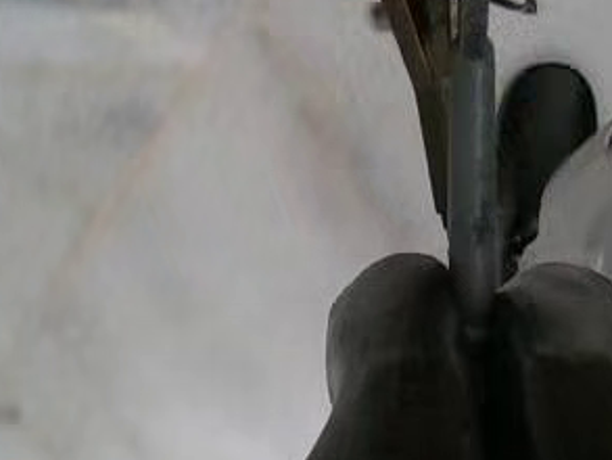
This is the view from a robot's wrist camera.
distance from camera to pixel (335, 220)? Answer in a sentence.
The distance between the lens and pixel (335, 220) is 615 millimeters.
In this picture, how far from the camera is pixel (404, 262)? Answer in a sentence.
Pixel (404, 262) appears at a camera distance of 92 millimeters.
Where along the depth axis is pixel (579, 400), counting from the camera? Answer in a sentence.
The z-distance from the camera to pixel (579, 400) is 68 millimeters.
